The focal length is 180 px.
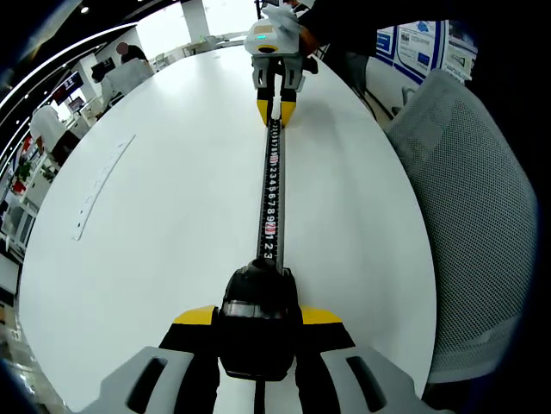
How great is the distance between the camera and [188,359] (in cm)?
5.1

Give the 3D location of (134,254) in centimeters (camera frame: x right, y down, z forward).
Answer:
(-17.2, 4.6, 19.3)

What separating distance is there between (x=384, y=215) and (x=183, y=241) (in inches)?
9.68

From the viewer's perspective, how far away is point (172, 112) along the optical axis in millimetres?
377

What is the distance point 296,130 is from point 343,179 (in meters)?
0.123

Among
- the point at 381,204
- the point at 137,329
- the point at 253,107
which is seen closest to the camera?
the point at 137,329

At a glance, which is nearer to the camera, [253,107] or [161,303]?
[161,303]

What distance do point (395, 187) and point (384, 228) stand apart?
77 mm

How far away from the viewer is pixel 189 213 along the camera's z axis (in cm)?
21.5

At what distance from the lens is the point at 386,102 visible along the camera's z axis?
4.891ft

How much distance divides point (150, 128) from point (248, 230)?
39.8cm

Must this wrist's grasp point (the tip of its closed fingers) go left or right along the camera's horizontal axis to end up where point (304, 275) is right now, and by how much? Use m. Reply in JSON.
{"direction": "right", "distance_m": 0.034}

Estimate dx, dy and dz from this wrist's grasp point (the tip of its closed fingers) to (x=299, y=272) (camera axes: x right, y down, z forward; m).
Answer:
(0.029, -0.007, 0.057)

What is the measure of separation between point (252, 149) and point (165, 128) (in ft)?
0.792

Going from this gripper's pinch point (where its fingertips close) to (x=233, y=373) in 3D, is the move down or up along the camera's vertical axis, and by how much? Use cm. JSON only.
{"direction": "down", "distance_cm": 3.3}

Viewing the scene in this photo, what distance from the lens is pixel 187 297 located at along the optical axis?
0.166 meters

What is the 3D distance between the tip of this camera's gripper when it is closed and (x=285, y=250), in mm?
76

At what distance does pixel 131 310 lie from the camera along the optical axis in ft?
0.515

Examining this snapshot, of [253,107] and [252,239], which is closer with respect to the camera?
[252,239]

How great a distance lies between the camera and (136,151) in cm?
30.9

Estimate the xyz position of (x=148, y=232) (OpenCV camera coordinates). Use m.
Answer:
(-0.156, 0.017, 0.207)

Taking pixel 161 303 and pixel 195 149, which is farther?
pixel 195 149

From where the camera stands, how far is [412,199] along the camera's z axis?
0.201 metres

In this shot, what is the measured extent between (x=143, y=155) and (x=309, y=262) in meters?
0.360

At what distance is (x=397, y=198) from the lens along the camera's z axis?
203 mm

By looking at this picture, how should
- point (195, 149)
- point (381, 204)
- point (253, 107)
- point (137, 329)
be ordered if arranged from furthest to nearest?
1. point (253, 107)
2. point (195, 149)
3. point (381, 204)
4. point (137, 329)

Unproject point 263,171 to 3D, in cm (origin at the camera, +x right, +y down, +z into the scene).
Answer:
(-0.4, -6.4, 23.8)
